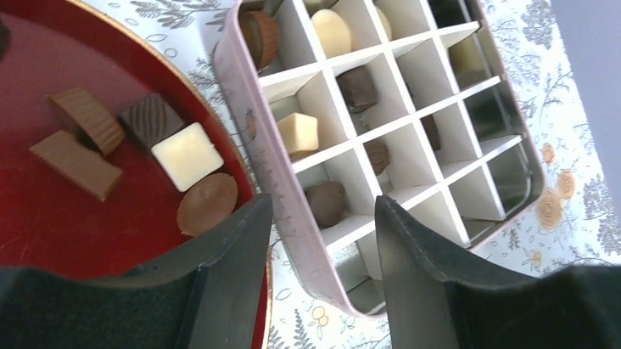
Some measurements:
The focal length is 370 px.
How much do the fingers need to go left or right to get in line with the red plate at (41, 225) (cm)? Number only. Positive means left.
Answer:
13.2
